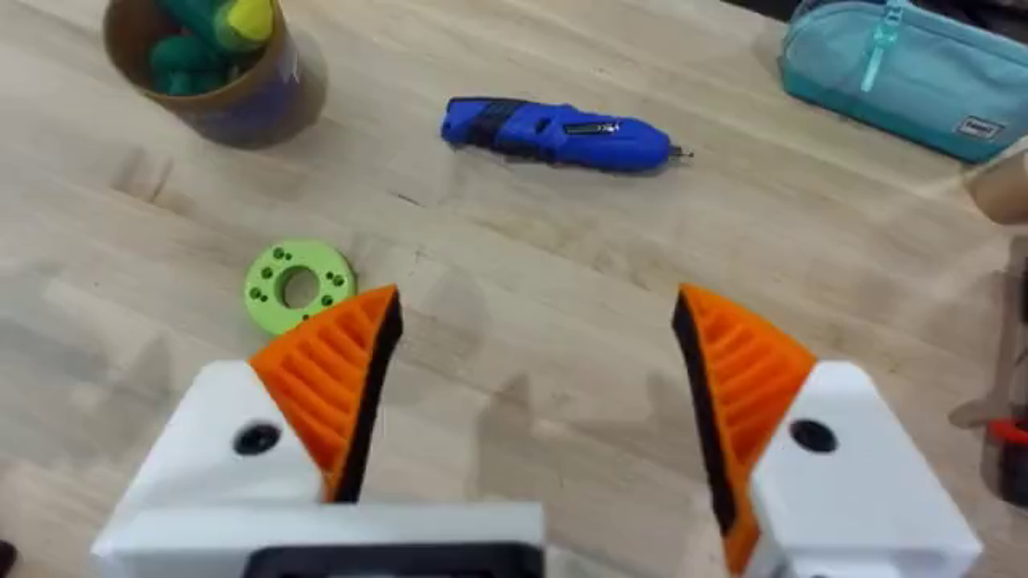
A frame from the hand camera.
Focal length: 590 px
### Along whichever side is longest, how long is the screwdriver at (x=558, y=135) in cm? Return JSON.
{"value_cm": 24}

### is the screwdriver at (x=558, y=135) thinner than 3 cm across
Return JSON.
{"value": false}

